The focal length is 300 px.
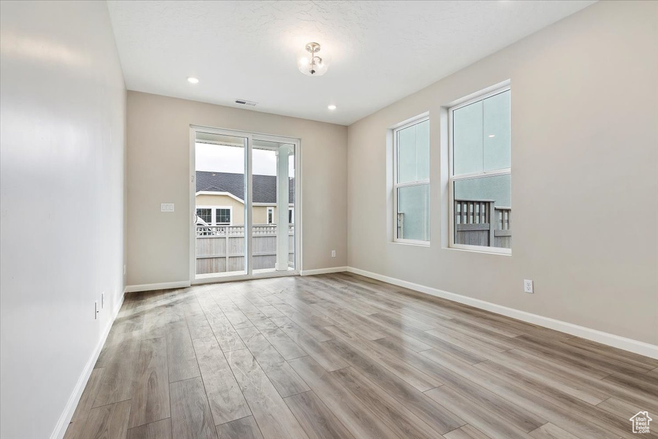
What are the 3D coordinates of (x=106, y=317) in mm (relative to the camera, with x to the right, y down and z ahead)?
(-1903, 840, 2580)

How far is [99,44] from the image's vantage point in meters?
2.29

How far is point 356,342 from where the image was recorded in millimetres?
2430

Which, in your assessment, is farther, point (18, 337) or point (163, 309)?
point (163, 309)

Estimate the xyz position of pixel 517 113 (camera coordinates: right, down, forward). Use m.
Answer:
(1.88, -1.06, 3.02)

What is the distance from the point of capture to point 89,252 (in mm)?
1981

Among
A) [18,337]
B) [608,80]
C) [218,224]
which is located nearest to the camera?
[18,337]

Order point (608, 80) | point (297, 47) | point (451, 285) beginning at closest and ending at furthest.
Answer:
point (608, 80) → point (297, 47) → point (451, 285)

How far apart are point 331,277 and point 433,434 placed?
151 inches

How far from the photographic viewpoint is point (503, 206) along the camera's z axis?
322 centimetres

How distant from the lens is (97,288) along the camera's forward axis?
2.24 meters

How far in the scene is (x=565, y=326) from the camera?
8.57ft

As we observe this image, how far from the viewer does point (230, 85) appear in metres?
4.03

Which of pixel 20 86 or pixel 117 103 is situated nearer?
pixel 20 86

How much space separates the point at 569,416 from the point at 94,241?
303cm

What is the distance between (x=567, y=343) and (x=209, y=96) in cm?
498

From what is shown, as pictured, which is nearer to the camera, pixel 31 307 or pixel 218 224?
pixel 31 307

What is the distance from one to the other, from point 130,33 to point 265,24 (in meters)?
1.33

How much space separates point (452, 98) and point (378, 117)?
149 centimetres

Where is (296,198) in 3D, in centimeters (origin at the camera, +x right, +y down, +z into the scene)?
(-58, -37, 544)

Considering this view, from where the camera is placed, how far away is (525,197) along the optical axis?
9.64 ft

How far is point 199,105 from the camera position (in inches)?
182

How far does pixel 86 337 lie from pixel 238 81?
326 centimetres
